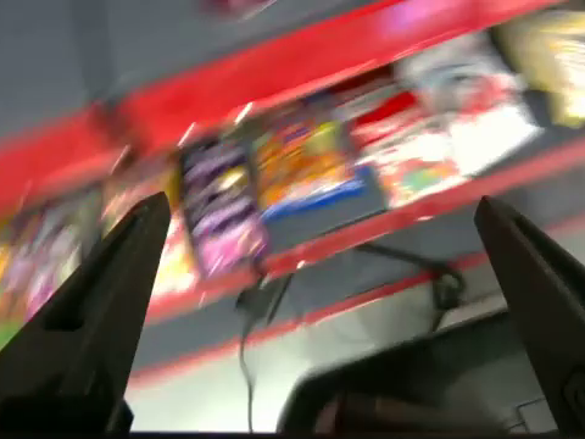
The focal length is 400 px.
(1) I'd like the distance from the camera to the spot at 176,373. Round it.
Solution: approximately 106cm
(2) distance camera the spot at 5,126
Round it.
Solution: approximately 27cm
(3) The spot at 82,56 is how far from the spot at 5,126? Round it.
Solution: approximately 7cm
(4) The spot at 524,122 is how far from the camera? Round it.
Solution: approximately 63cm
